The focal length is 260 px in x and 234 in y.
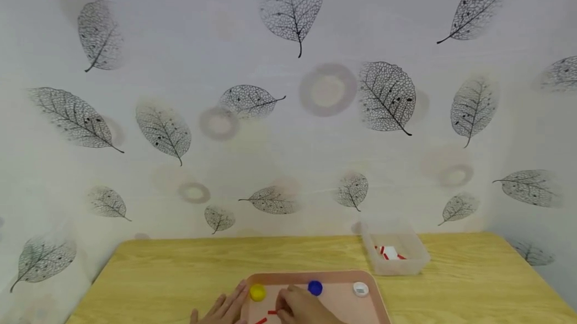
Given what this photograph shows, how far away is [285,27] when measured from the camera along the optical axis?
401 millimetres

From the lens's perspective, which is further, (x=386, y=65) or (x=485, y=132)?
(x=485, y=132)

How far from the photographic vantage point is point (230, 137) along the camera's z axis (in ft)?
1.637

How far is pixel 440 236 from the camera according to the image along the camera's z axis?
0.682m

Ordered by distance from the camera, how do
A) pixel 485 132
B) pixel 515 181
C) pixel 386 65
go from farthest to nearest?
pixel 515 181 → pixel 485 132 → pixel 386 65

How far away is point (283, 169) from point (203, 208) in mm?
233

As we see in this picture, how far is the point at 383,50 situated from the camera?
433mm

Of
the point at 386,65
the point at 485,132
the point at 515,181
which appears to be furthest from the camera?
the point at 515,181

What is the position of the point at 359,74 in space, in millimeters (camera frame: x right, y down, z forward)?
(119, -165, 454)

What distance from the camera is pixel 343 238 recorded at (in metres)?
0.680

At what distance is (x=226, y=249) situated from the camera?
659 millimetres

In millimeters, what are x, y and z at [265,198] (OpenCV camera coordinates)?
(-54, 95, 609)

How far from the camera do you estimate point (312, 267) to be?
601 millimetres

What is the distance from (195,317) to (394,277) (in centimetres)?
43.0

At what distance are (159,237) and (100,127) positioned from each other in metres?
0.353

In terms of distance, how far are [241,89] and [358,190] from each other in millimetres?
362

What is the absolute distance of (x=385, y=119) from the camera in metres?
0.505

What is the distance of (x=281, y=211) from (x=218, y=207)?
0.152 meters

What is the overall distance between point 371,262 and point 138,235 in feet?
1.942

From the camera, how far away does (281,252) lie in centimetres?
64.9

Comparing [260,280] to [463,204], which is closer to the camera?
[260,280]

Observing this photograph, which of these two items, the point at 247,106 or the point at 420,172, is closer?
the point at 247,106

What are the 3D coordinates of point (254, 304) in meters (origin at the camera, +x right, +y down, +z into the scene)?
(-0.071, 0.328, 0.532)
